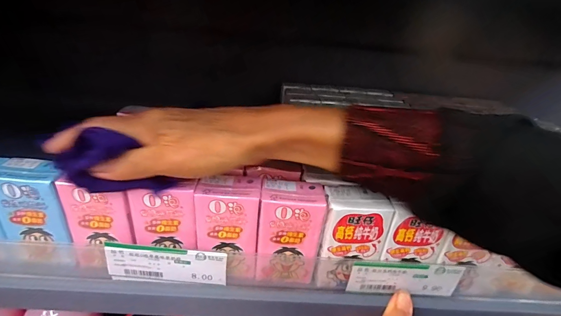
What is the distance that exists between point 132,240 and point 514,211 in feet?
0.884

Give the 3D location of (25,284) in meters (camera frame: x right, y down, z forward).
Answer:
(-0.214, 0.106, 0.246)

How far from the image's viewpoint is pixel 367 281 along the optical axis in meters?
0.253

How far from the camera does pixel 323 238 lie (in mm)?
237

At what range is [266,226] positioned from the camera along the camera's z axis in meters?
0.233

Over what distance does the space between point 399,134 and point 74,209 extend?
0.805ft

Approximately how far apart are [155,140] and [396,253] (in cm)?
20.6

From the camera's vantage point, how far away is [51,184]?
0.220 m

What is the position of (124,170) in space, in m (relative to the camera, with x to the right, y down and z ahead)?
(-0.105, 0.008, 0.199)

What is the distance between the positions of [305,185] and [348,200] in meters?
0.037

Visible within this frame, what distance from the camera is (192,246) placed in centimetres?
24.4

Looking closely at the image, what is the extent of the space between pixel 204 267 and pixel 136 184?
0.089m

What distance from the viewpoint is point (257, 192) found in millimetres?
229

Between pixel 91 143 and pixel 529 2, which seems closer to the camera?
pixel 91 143

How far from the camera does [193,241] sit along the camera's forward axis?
243 mm

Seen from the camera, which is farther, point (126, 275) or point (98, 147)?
point (126, 275)

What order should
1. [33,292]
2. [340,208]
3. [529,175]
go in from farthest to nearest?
[33,292], [340,208], [529,175]

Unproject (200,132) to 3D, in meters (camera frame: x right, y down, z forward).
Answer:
(-0.052, -0.016, 0.190)

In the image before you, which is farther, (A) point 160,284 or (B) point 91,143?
(A) point 160,284

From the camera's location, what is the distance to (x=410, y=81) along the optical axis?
59.8 centimetres

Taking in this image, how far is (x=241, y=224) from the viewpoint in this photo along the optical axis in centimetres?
23.5

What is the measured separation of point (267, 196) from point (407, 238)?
0.119 m

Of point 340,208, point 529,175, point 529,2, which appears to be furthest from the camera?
point 529,2
